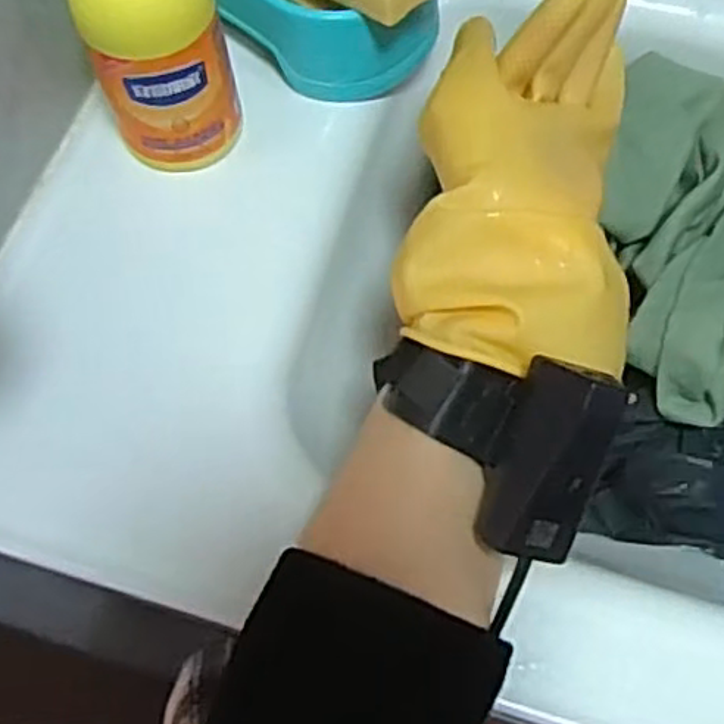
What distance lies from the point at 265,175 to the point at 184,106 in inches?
2.71

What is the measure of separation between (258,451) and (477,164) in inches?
6.73

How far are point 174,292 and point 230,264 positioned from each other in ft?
0.103

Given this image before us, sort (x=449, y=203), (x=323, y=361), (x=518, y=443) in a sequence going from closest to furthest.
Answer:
(x=518, y=443), (x=449, y=203), (x=323, y=361)

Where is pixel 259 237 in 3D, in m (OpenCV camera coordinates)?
(-0.053, -0.066, 0.470)

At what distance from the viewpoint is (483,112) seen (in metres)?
0.371

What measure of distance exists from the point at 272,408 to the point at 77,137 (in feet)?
0.611

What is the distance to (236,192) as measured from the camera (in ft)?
1.567

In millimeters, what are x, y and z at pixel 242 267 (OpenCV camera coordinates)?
(-61, -50, 462)

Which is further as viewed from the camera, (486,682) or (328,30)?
(328,30)

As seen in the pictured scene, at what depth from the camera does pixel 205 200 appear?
1.552 feet

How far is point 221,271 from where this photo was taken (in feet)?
1.510

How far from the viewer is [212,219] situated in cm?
47.0

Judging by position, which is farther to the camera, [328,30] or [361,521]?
[328,30]

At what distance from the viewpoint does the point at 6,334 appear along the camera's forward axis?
436 millimetres

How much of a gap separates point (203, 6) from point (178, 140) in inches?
2.81

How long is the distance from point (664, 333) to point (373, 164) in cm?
17.8

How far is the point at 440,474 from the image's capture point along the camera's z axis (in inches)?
13.60

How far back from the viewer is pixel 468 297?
0.346 m

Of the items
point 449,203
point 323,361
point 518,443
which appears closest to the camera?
point 518,443

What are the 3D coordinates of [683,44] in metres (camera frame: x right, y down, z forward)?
(0.194, -0.191, 0.522)

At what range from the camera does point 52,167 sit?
473 millimetres
